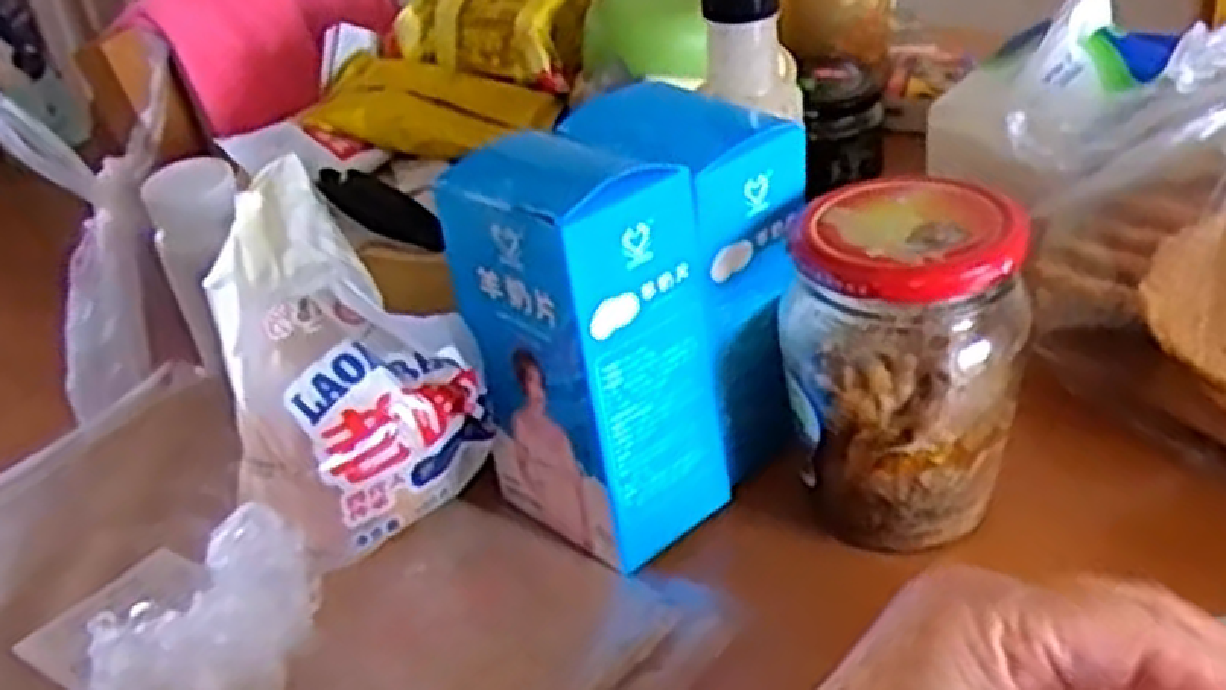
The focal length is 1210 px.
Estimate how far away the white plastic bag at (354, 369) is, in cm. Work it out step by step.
Endpoints: (234, 200), (490, 451)
True size ≈ 13.8 cm
Size in pixels = √((490 - 234)² + (451 - 200)²) = 359 px
Distance from the camera = focal length · true size / size in pixels = 1210 · 13.8 / 359 = 46.5 cm
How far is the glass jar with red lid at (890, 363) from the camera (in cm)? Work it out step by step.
Endpoints: (905, 178), (905, 552)
True size ≈ 14.5 cm
Size in pixels = 552 - 178 = 374 px
Distance from the camera = focal length · true size / size in pixels = 1210 · 14.5 / 374 = 46.9 cm
